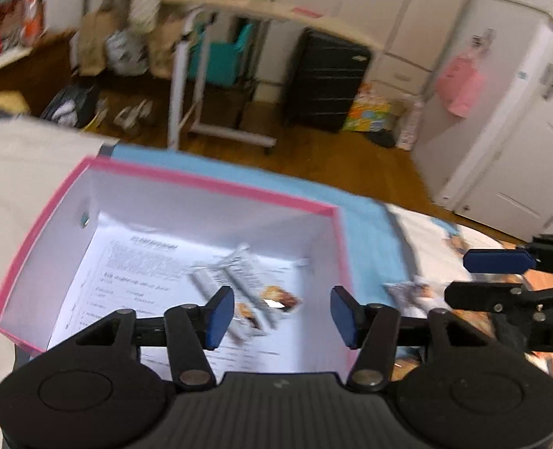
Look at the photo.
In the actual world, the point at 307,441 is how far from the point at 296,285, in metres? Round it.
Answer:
Approximately 0.32 m.
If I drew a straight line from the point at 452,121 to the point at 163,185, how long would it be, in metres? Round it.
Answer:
It comes to 1.50 m.
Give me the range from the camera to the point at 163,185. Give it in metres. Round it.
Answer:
0.29 m, roughly.
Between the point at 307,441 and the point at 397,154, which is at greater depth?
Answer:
I'd go with the point at 397,154.
